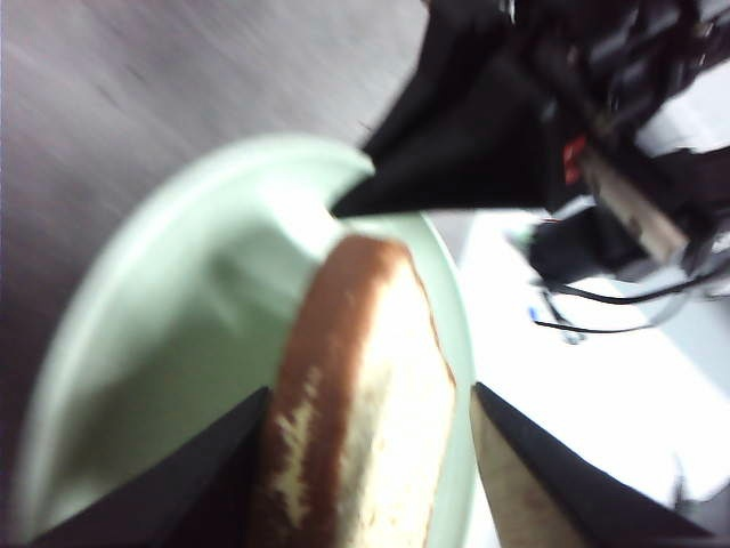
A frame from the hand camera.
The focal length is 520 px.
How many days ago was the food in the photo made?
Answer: The photo can't show how many days ago it was made.
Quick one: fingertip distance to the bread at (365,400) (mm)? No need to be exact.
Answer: 25
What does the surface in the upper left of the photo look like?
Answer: It is a dark, greyish-brown surface that looks blurry.
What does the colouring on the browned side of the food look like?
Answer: Brown with pale, uneven patches
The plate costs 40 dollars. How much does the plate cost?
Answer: The plate costs 40 dollars.
